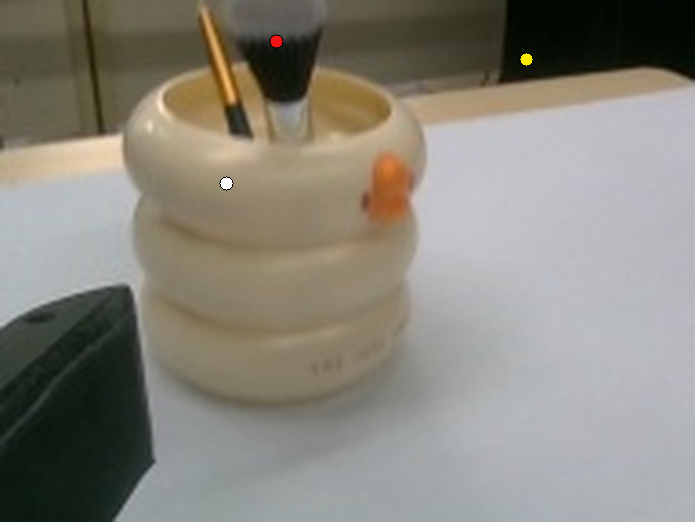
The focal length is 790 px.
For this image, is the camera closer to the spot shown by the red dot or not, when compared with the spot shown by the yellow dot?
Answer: yes
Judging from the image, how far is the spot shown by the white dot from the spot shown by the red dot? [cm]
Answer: 5.1 cm
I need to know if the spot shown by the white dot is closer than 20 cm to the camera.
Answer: no
